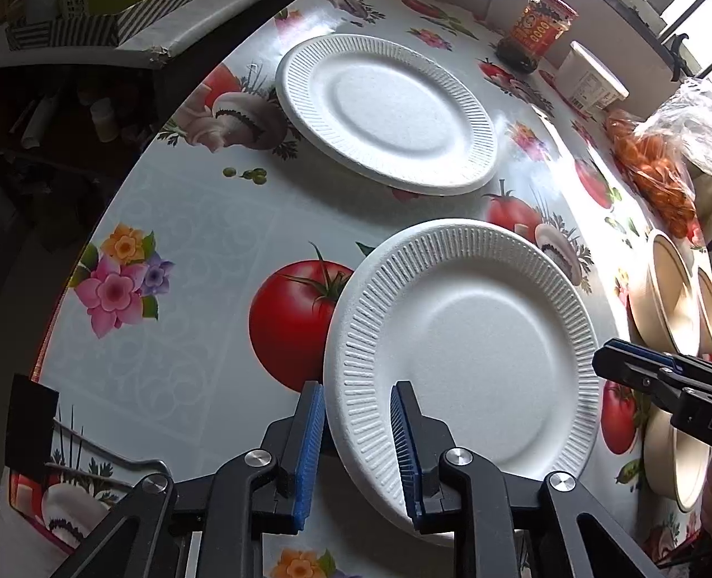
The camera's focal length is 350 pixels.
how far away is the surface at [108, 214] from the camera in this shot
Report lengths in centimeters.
Close to 14.2 centimeters.
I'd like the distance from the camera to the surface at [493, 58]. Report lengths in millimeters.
Estimated at 366 millimeters.
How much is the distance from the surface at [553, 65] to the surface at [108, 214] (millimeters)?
Straight line: 724 millimeters.
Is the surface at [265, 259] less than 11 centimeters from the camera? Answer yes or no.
no
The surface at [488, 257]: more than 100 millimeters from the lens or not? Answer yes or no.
yes
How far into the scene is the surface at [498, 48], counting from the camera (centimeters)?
37.6 centimeters.
